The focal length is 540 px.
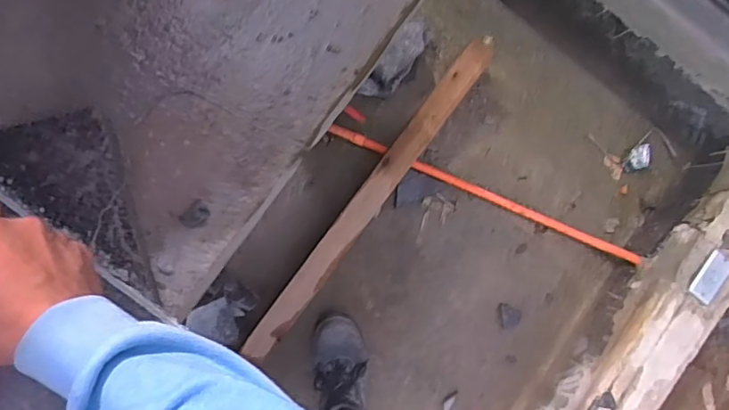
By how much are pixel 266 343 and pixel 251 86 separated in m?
0.76

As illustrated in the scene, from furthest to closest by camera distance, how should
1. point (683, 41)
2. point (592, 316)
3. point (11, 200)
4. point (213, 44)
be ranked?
point (592, 316) → point (683, 41) → point (213, 44) → point (11, 200)

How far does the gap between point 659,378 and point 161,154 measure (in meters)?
1.03

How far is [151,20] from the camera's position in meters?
0.49

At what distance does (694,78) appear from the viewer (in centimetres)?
110.2

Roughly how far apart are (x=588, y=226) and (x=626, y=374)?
1.237 feet

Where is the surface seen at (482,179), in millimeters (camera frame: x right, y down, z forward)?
(283, -61, 1283)

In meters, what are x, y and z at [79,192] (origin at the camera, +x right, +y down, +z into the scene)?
(-0.244, -0.010, 0.460)

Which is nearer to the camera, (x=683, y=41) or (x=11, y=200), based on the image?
(x=11, y=200)

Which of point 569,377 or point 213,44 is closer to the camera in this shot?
point 213,44

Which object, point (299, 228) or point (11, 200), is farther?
point (299, 228)

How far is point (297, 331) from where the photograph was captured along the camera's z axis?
3.883 ft

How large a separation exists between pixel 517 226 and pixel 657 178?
15.47 inches

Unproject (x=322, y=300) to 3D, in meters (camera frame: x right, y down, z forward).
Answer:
(-0.095, 0.215, 1.199)

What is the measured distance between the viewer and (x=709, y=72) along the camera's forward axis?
1.07 m

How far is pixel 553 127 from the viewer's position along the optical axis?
4.341ft

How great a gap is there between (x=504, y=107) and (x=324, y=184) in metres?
0.48

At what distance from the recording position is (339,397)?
3.604ft

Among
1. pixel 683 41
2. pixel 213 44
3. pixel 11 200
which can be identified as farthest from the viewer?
pixel 683 41

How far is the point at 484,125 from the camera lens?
129.8cm

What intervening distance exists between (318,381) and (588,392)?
554 millimetres

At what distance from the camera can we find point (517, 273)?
4.183 ft

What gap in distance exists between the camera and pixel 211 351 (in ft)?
1.08
